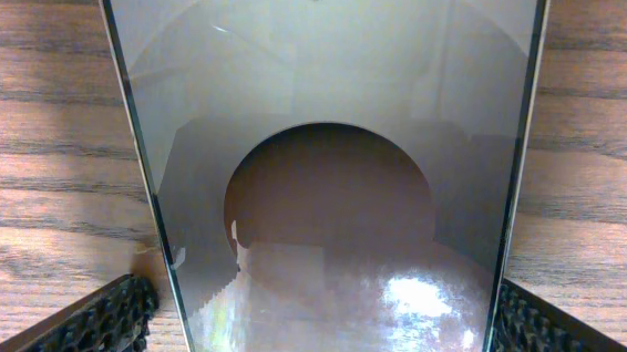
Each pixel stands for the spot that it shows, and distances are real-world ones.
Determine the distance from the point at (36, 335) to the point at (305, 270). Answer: ~5.2 centimetres
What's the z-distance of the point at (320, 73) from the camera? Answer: ~6.8 centimetres
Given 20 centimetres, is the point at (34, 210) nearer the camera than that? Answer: Yes
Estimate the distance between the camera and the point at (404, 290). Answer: ~8.5 centimetres
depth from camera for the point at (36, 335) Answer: ~6.6 centimetres
